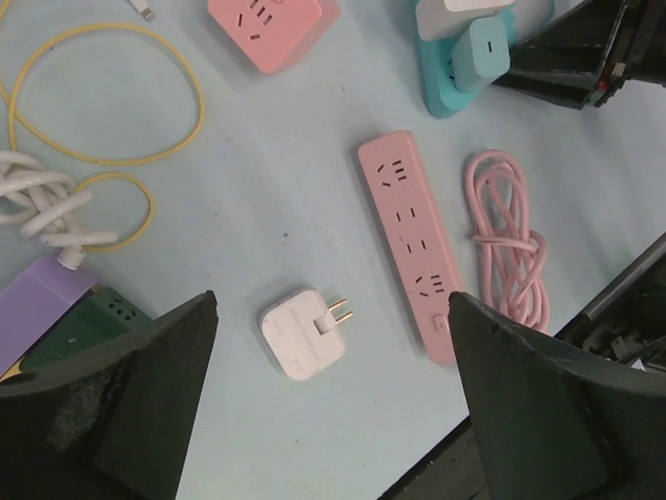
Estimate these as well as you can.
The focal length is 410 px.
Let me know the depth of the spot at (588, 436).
About 2.6 inches.
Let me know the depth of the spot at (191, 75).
About 11.9 inches.
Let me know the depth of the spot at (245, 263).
About 12.5 inches.
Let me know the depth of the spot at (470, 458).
About 15.2 inches.
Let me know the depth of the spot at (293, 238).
About 13.0 inches.
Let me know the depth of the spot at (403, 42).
About 14.0 inches.
